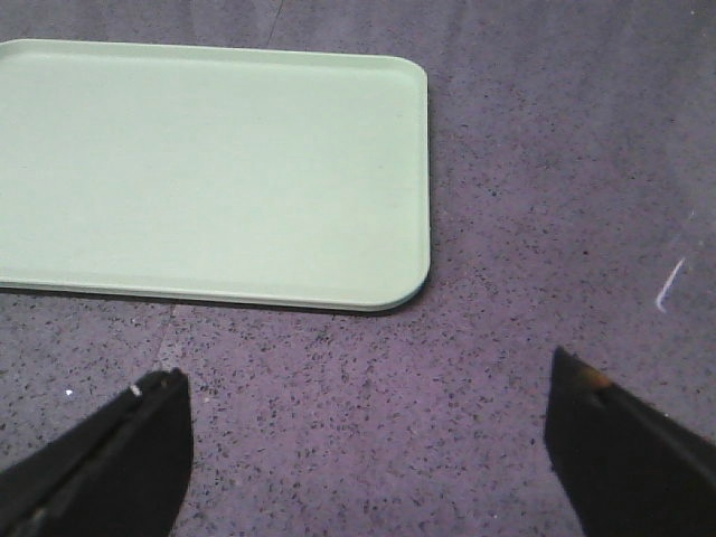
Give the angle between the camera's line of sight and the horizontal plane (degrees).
49
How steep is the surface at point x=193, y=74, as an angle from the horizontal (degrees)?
0
